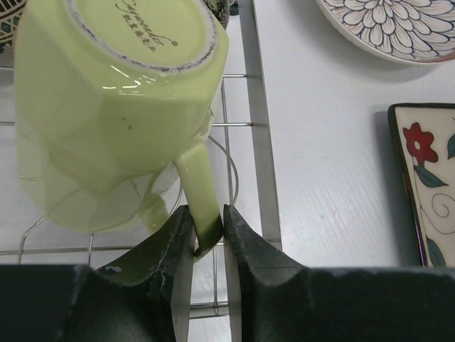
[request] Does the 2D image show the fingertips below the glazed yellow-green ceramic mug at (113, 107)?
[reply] Yes.
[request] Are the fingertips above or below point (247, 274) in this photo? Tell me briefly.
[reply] In the photo, the fingertips are above point (247, 274).
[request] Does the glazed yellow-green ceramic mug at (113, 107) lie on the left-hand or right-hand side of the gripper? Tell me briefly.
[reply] Relative to my fingers, the glazed yellow-green ceramic mug at (113, 107) is on my left.
